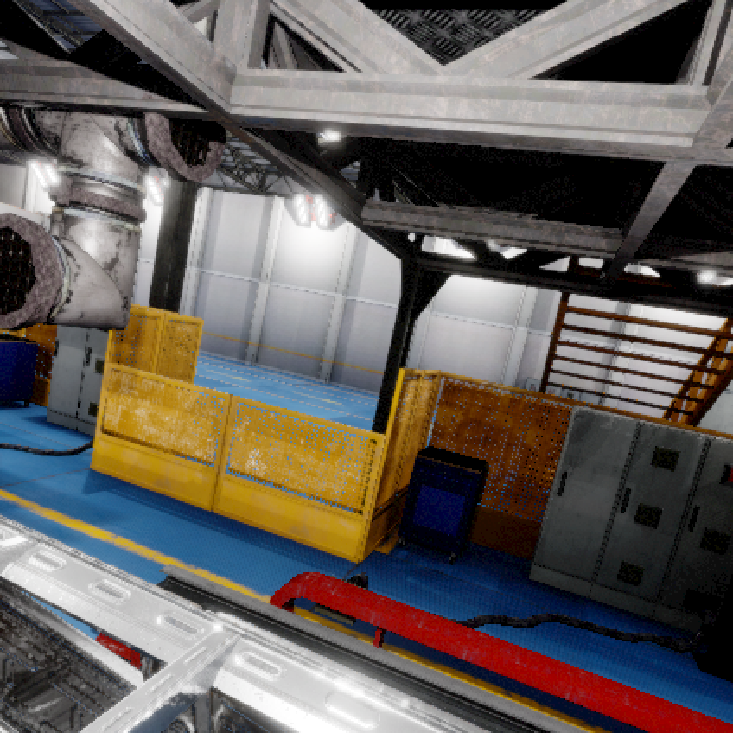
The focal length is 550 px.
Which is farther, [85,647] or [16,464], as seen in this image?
[16,464]

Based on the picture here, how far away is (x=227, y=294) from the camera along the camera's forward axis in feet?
90.7

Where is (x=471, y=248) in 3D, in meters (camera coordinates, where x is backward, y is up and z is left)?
(-6.36, 1.28, -1.15)

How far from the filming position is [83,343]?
898cm

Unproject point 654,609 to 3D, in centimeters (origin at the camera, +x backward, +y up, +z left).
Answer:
(-633, -284, -333)

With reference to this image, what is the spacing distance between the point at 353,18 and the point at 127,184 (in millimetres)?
1563

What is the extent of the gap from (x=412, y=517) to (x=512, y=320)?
58.4 feet

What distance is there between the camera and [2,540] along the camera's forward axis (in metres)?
1.35

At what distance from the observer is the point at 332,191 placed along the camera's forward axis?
4062 mm

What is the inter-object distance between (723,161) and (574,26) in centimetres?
74

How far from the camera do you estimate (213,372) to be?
20964 millimetres

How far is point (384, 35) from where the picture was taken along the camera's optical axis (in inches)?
96.6

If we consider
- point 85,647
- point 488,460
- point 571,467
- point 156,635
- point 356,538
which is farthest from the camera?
point 488,460

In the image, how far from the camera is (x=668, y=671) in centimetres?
516

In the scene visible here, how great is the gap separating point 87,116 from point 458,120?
2076 mm

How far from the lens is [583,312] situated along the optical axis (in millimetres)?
7142

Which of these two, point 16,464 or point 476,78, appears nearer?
point 476,78

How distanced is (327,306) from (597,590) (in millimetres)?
20668

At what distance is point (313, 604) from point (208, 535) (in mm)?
1682

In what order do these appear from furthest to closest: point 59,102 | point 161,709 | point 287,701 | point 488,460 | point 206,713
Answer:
point 488,460 → point 59,102 → point 206,713 → point 287,701 → point 161,709

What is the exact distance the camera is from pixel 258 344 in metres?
27.0

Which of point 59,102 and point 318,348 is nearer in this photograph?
point 59,102

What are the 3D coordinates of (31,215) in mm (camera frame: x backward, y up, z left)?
(-28011, 7524, 16906)
